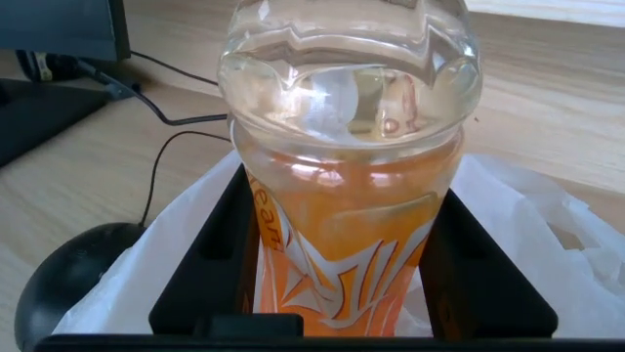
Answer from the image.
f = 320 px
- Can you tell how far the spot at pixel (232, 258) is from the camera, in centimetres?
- 8.0cm
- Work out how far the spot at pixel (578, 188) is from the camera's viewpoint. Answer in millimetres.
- 321mm
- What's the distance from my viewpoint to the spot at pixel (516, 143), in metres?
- 0.332m
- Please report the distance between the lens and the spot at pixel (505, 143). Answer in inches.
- 13.3in
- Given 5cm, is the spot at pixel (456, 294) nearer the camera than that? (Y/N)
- N
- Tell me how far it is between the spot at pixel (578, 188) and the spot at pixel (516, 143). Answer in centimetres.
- 7.3cm
